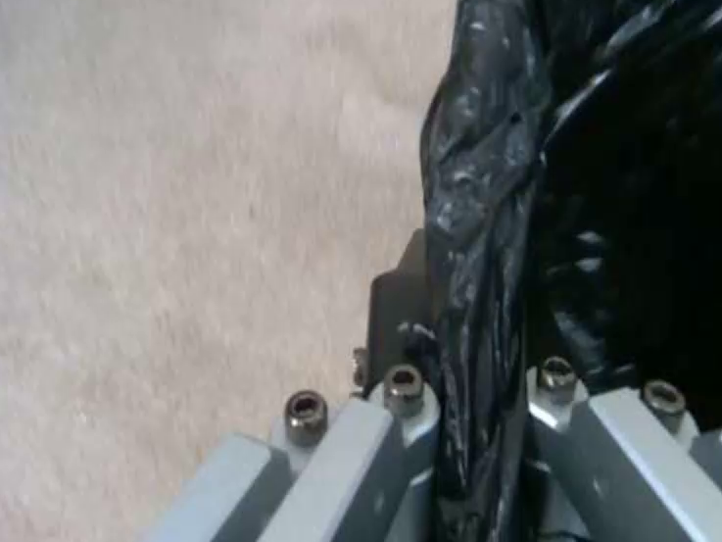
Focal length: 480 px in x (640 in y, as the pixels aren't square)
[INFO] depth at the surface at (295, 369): 13 in
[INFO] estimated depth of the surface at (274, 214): 14 in
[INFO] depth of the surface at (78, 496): 12 in
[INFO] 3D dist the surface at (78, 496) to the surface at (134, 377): 2 in
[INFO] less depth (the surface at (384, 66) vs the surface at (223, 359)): the surface at (223, 359)
